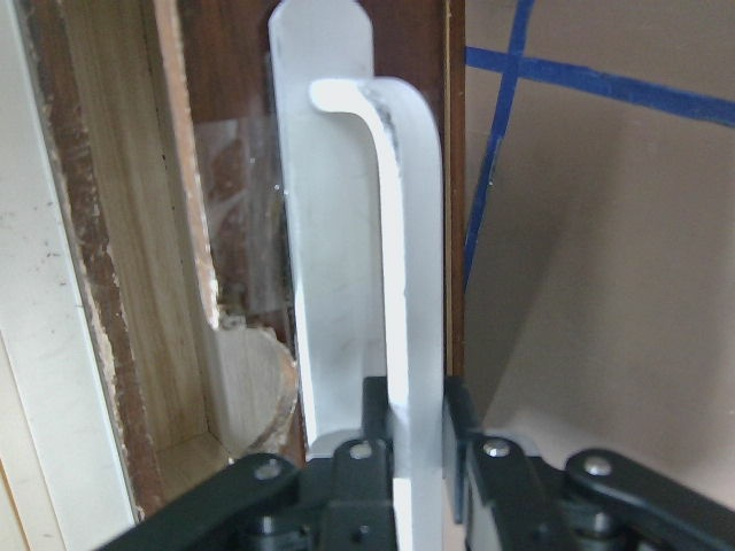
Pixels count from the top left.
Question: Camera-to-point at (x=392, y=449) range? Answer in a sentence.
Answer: From the viewpoint of this photo, the point at (x=392, y=449) is 5.3 inches away.

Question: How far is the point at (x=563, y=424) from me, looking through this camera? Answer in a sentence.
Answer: From where the picture was taken, the point at (x=563, y=424) is about 11.9 inches away.

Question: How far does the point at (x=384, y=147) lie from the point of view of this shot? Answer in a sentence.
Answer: From the viewpoint of this photo, the point at (x=384, y=147) is 4.7 inches away.

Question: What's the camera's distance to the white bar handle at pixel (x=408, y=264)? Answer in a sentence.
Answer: The depth of the white bar handle at pixel (x=408, y=264) is 4.9 inches.

